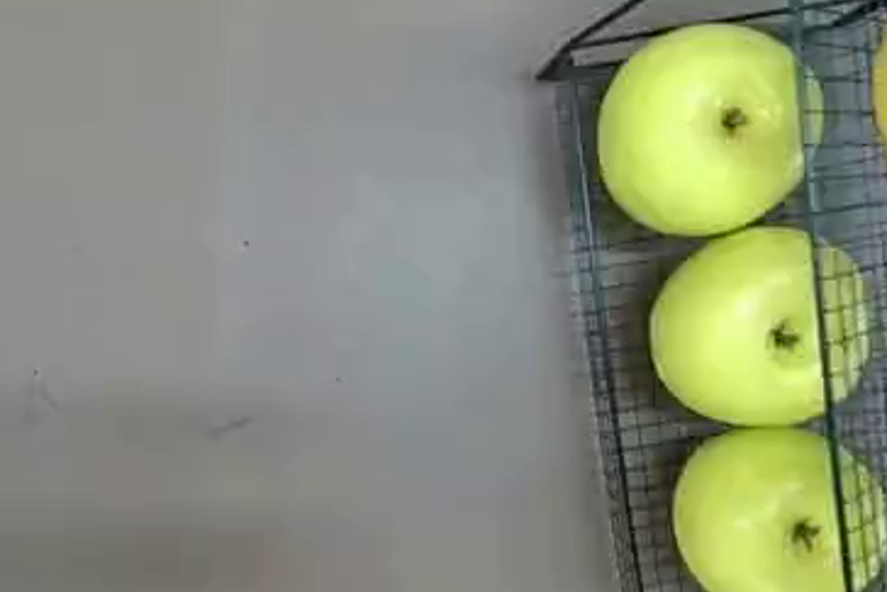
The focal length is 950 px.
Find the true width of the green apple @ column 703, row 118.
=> Measured across, the green apple @ column 703, row 118 comes to 0.098m.
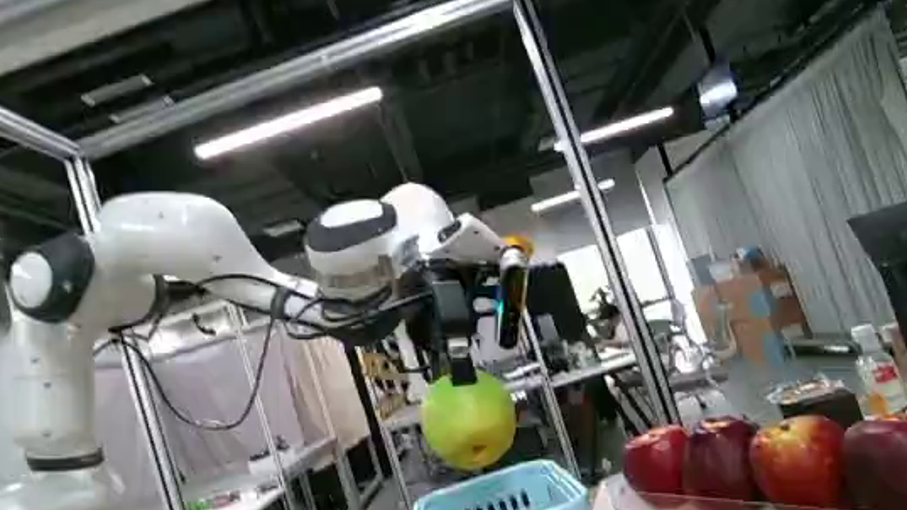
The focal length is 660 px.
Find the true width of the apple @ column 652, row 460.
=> Measured across, the apple @ column 652, row 460 comes to 0.062m.
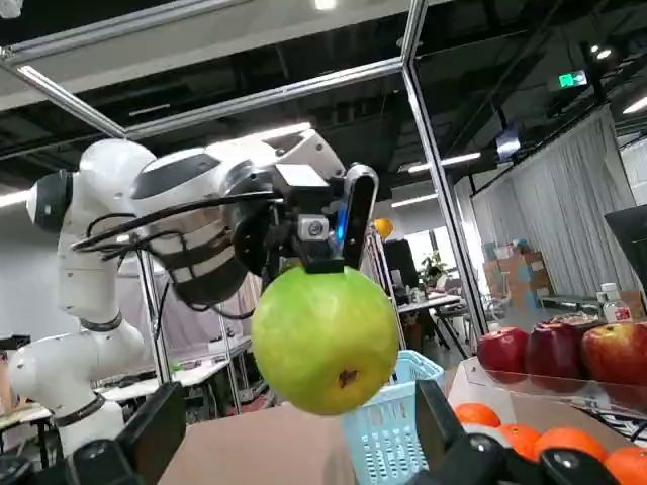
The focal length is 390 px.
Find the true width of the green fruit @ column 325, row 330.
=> Measured across, the green fruit @ column 325, row 330 comes to 0.076m.
